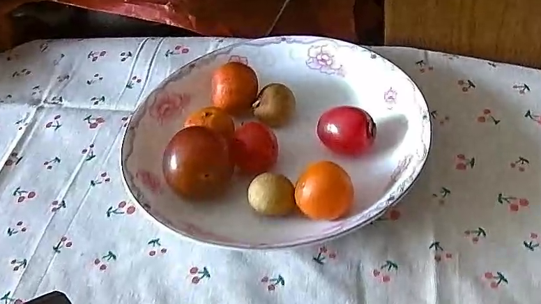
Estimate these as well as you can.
To bring the shiny red tomato at pixel (x=347, y=130) to the small red tomato at pixel (x=256, y=147), should the robot move it toward the left or the right side of the image? Answer: left
Is the pale tan round fruit at pixel (x=272, y=194) slimmer than 0.01 m? Answer: No.
Reply with right or left: which side of the small orange at pixel (x=210, y=118) is the shiny red tomato at pixel (x=347, y=130) on in the image? Answer: right
is the shiny red tomato at pixel (x=347, y=130) down or up from the pale tan round fruit at pixel (x=272, y=194) in the frame Answer: up
In the wrist camera image, which vertical direction is the brownish round fruit at pixel (x=274, y=103) from the pale tan round fruit at pixel (x=272, y=194)? Reply with down or up. Answer: up
